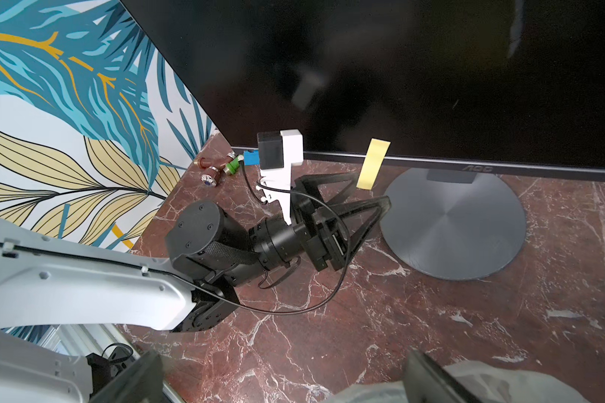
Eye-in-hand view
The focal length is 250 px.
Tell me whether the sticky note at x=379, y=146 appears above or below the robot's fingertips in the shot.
above

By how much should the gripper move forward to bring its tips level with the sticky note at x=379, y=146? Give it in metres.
about 0.216 m

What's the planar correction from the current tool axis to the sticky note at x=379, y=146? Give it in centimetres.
right by 10.3 cm; up by 3.2 cm

